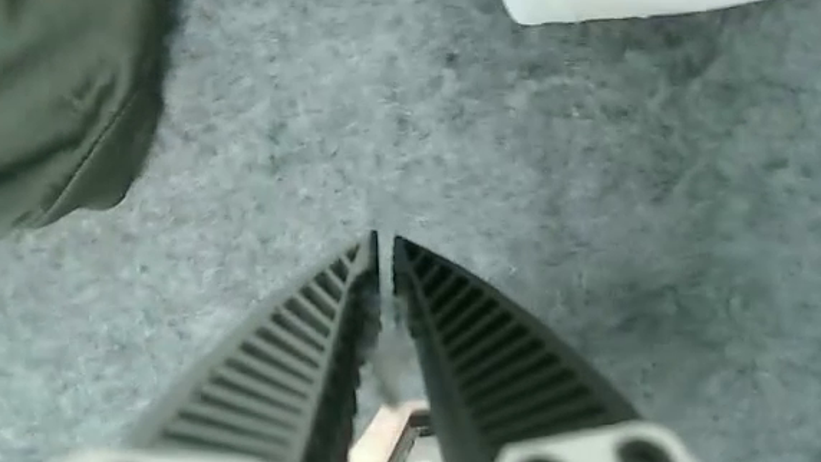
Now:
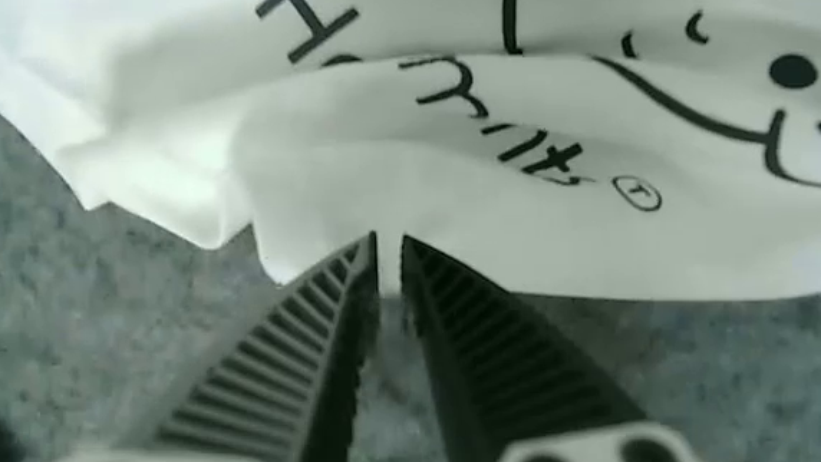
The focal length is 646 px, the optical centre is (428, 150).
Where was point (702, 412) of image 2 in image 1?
out of view
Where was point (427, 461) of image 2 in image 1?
[567, 66]
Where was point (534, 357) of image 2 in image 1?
on the gripper
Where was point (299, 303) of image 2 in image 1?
on the gripper
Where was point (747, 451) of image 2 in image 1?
out of view
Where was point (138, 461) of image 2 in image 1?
on the gripper
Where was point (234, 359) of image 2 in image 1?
on the gripper
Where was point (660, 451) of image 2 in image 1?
on the gripper
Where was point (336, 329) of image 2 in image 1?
on the gripper
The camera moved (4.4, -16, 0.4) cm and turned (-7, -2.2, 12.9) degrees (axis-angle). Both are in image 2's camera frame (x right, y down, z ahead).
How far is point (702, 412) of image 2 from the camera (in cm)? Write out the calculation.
Same point in image 1: out of view, so can't triangulate
Depth: about 19.9 cm
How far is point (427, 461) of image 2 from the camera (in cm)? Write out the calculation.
Same point in image 1: (567, 66)
Lens distortion: small
Corrected for the turn = (567, 66) rotated by (7, 2.2, -12.9) degrees = (565, -50)
Parallax in y = -50 - 461 = -511 px
Pixels from centre = -50 - 150 = -200 px
Depth = (focal length * move down - pixels from centre * move ahead) / parallax = (646 * (-16) - (-200) * 0.4) / (-511) = (-10336 - (-80)) / (-511) = -10256 / (-511) = 20.1 cm
